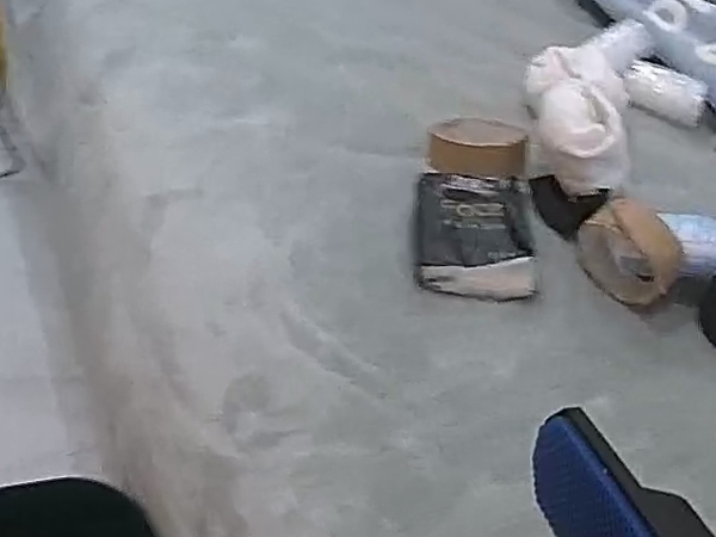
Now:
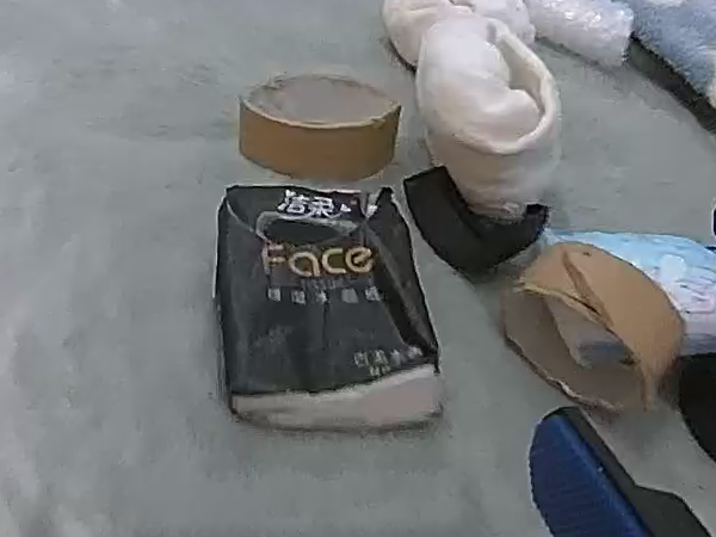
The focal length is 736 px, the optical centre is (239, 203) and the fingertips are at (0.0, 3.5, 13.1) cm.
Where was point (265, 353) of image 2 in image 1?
[439, 250]
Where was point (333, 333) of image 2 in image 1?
[477, 244]
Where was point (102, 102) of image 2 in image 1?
[338, 129]
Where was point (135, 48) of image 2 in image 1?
[358, 99]
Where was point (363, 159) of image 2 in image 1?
[503, 165]
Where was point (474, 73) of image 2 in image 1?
[569, 111]
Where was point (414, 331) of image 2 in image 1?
[523, 244]
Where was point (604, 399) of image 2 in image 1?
[638, 297]
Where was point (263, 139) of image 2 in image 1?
[442, 152]
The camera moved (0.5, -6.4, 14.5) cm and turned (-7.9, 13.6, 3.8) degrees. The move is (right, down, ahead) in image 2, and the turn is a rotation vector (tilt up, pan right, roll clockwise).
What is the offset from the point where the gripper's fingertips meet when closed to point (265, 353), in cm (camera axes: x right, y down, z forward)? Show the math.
Match in image 1: (439, 250)
Lens distortion: small
Corrected for the turn = (439, 250) rotated by (7.9, -13.6, -3.8) degrees = (259, 141)
Shift in y = 141 - 353 = -212 px
Pixels from centre = 141 - 203 = -62 px
Depth = (focal length · move down - pixels from centre · move ahead) / shift = (736 · (-6.4) - (-62) · 14.5) / (-212) = (-4710.4 - (-899)) / (-212) = -3811.4 / (-212) = 18.0 cm
Right of the camera = (x - centre x) · depth / focal length = (265 - 239) · 18.0 / 736 = 0.6 cm
Down from the camera = (y - centre y) · depth / focal length = (353 - 203) · 18.0 / 736 = 3.7 cm
Offset = (right, down, depth) - fingertips = (0.6, 3.7, 18.0) - (0.0, 3.5, 13.1) = (0.6, 0.2, 4.9) cm
Between the fingers? no
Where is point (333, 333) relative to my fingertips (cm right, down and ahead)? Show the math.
Match in image 1: (477, 244)
Lens distortion: small
Corrected for the turn = (477, 244) rotated by (7.9, -13.6, -3.8) degrees = (294, 133)
Shift in y = 133 - 333 = -200 px
Pixels from centre = 133 - 203 = -70 px
Depth = (focal length · move down - pixels from centre · move ahead) / shift = (736 · (-6.4) - (-70) · 14.5) / (-200) = (-4710.4 - (-1015)) / (-200) = -3695.4 / (-200) = 18.5 cm
Right of the camera = (x - centre x) · depth / focal length = (333 - 239) · 18.5 / 736 = 2.4 cm
Down from the camera = (y - centre y) · depth / focal length = (333 - 203) · 18.5 / 736 = 3.3 cm
Offset = (right, down, depth) - fingertips = (2.4, 3.3, 18.5) - (0.0, 3.5, 13.1) = (2.4, -0.2, 5.4) cm
Between the fingers? no
